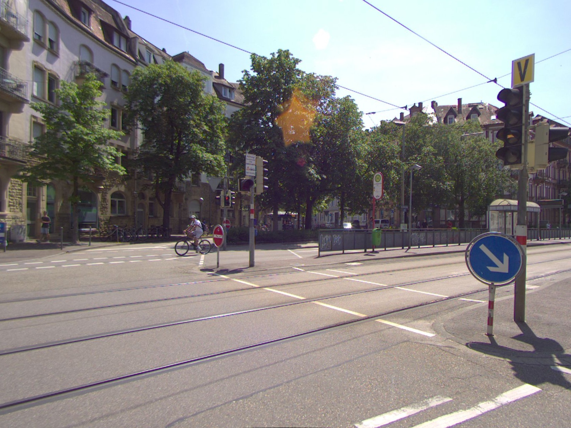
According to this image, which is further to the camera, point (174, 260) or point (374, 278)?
point (174, 260)

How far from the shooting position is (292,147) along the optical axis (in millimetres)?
23488

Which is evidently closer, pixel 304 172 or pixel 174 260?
pixel 174 260

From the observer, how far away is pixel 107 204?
29.4 metres

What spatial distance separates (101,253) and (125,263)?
4343mm

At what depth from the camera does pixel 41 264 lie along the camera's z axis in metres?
11.3

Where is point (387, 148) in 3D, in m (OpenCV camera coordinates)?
(9.02, -5.53, 30.92)

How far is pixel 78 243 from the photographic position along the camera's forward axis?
19.5 meters

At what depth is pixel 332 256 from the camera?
42.5ft

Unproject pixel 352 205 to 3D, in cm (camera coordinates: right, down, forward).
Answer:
(725, -88, 3822)

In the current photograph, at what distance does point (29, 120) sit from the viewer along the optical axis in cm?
2189

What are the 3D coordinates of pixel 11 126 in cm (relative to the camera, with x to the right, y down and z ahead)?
(-1589, -489, 2054)

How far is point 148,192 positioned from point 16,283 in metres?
27.6

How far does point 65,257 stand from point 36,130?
13.9 meters

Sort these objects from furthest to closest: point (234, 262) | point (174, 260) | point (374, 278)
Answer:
point (174, 260) → point (234, 262) → point (374, 278)

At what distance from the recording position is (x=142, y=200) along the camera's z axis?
33482mm

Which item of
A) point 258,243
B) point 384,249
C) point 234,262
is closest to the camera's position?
point 234,262

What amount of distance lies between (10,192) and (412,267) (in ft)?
72.7

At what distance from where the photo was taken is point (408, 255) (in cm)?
1435

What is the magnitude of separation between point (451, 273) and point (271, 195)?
16.6 metres

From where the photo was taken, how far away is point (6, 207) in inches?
792

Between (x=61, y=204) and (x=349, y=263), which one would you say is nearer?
(x=349, y=263)

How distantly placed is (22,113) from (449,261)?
24.6 metres
